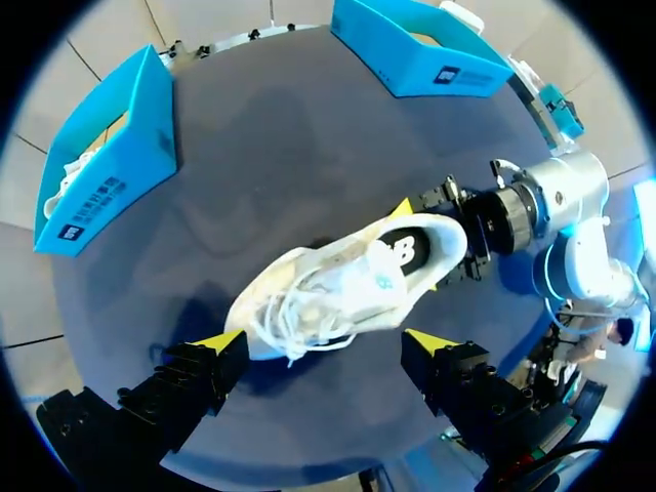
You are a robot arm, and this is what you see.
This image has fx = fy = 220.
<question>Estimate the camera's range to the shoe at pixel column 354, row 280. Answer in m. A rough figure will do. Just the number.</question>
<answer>0.18</answer>
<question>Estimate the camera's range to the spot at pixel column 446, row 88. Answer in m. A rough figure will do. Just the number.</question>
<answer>0.31</answer>
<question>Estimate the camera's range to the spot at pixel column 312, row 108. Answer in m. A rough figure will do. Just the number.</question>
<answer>0.30</answer>
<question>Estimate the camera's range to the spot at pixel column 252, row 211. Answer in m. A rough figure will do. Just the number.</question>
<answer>0.28</answer>
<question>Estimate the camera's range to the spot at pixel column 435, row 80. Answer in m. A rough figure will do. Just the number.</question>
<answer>0.28</answer>
